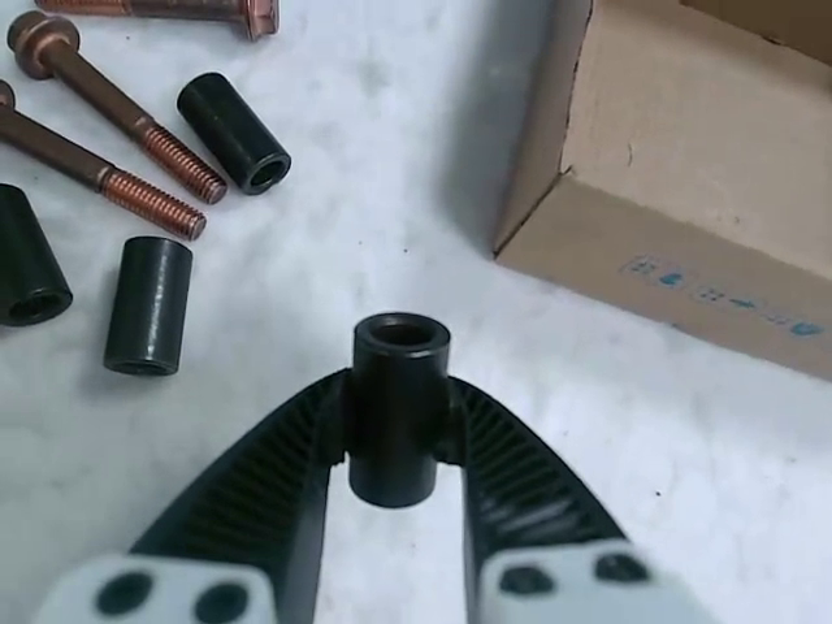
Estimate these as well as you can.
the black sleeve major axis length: 4 cm
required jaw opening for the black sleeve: 2 cm
